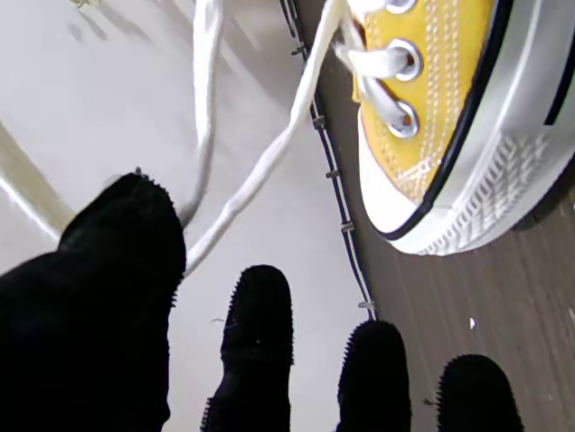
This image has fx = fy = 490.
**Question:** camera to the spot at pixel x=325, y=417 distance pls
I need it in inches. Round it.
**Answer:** Around 18 in.

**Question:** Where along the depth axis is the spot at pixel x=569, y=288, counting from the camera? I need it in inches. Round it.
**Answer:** Around 6 in.

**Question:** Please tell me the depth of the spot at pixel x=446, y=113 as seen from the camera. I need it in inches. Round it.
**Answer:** Around 5 in.

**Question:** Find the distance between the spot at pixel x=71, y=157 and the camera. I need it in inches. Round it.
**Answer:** Around 16 in.

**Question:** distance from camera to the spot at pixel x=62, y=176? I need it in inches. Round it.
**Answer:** Around 16 in.

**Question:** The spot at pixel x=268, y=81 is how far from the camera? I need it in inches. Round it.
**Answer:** Around 18 in.

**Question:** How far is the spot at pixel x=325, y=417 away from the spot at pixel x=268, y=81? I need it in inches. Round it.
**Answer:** Around 12 in.

